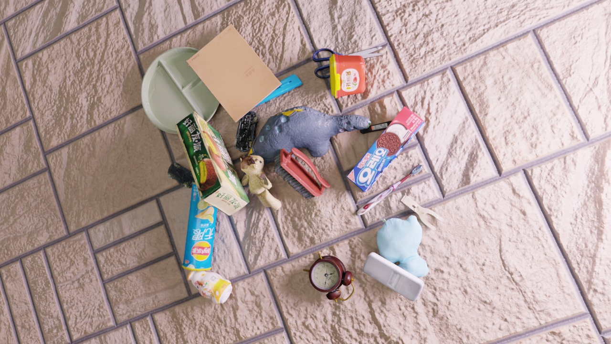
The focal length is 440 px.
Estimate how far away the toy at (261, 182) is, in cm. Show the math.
Edge pixels: (249, 154), (272, 209)
True span across the line of sight ~ 13.8 cm
Apparent span = sqrt((272 - 249)**2 + (209 - 154)**2) = 60 px
Distance from the camera = focal length * true span / apparent span = 440 * 13.8 / 60 = 101.2 cm
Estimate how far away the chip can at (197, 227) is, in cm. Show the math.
Edge pixels: (195, 185), (185, 269)
True span across the line of sight ~ 21.0 cm
Apparent span = sqrt((195 - 185)**2 + (269 - 185)**2) = 85 px
Distance from the camera = focal length * true span / apparent span = 440 * 21.0 / 85 = 108.7 cm
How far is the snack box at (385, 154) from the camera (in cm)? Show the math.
Edge pixels: (415, 113), (356, 185)
True span across the line of sight ~ 21.0 cm
Apparent span = sqrt((415 - 356)**2 + (185 - 113)**2) = 93 px
Distance from the camera = focal length * true span / apparent span = 440 * 21.0 / 93 = 99.4 cm
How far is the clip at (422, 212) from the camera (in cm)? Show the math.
Edge pixels: (400, 200), (435, 227)
True span across the line of sight ~ 10.0 cm
Apparent span = sqrt((435 - 400)**2 + (227 - 200)**2) = 44 px
Distance from the camera = focal length * true span / apparent span = 440 * 10.0 / 44 = 100.0 cm
